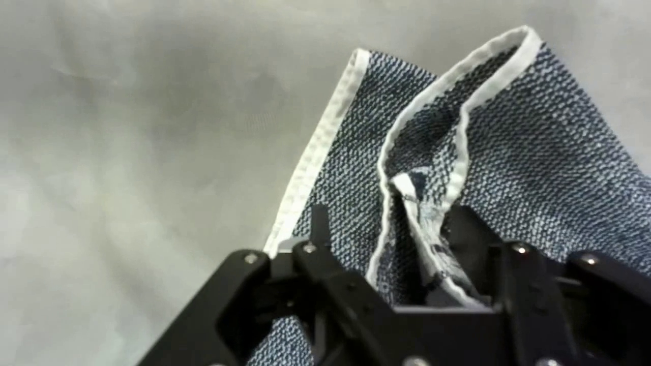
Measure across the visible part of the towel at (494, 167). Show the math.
True size ≈ 18.6 cm
Edges: (284, 197), (624, 149)
Size in pixels = √((624 - 284)² + (197 - 149)²) = 343 px
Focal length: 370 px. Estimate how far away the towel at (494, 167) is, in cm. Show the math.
Distance = focal length × true size / size in pixels = 370 × 18.6 / 343 = 20.1 cm
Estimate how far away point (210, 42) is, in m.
0.223
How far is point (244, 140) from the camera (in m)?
0.229
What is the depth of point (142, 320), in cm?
23.1
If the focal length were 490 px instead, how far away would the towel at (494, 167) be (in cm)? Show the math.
Distance = focal length × true size / size in pixels = 490 × 18.6 / 343 = 26.6 cm
